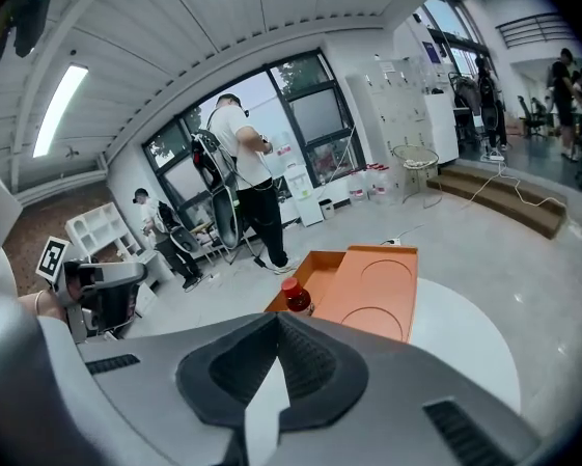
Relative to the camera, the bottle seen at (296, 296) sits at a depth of 25 cm.
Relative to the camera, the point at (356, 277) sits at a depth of 26 cm.
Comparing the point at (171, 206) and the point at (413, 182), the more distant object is the point at (171, 206).
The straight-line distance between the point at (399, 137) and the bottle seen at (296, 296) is 248 cm.
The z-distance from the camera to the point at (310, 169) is 252 cm.
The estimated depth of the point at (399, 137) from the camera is 170 cm.
